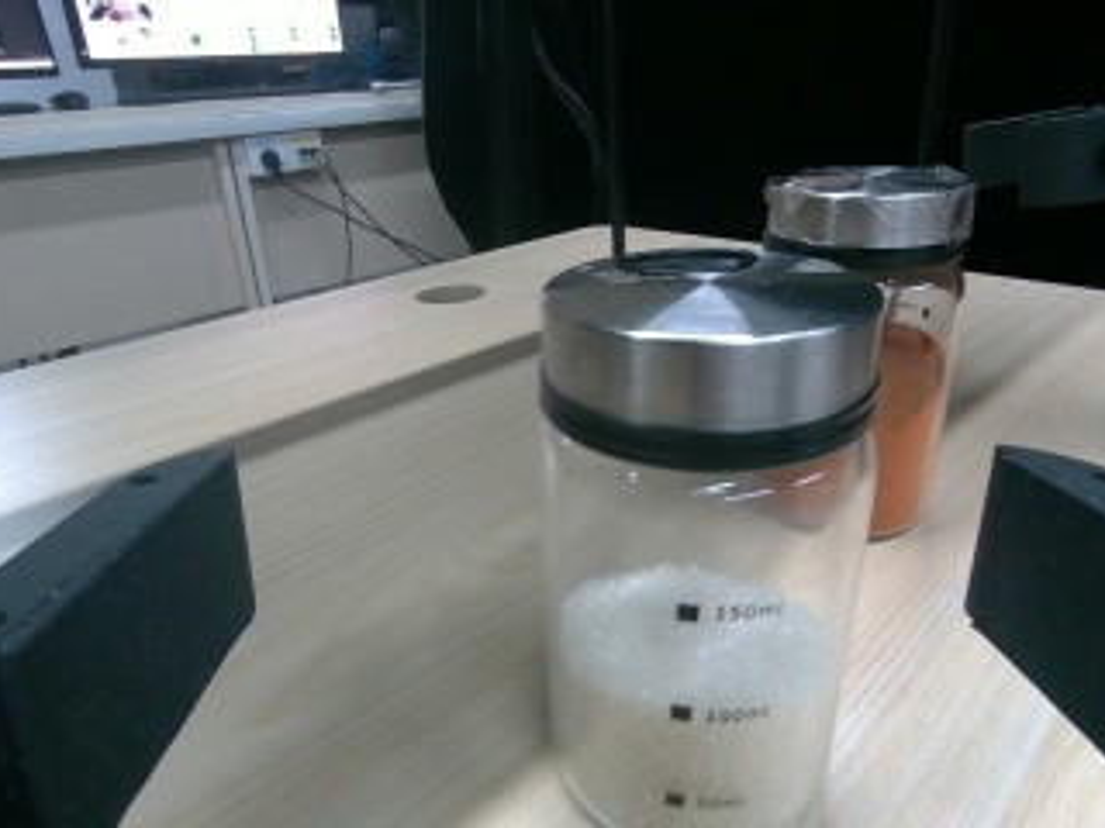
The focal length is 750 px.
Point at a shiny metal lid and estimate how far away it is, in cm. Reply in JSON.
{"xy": [871, 208], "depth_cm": 17.5}
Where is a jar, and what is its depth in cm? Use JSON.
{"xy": [709, 343], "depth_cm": 9.7}
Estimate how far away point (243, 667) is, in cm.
18.7
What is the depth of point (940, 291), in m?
0.188
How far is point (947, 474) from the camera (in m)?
0.267
